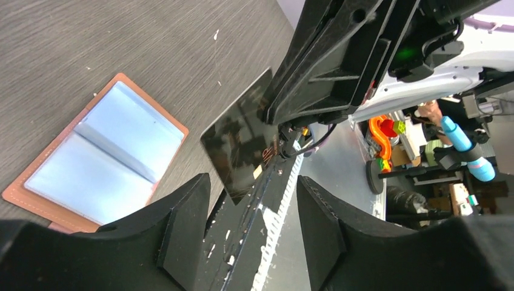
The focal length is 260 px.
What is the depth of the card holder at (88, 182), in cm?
26.0
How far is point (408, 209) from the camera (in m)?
3.15
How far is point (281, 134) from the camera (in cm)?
48.5
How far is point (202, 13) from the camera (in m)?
0.42
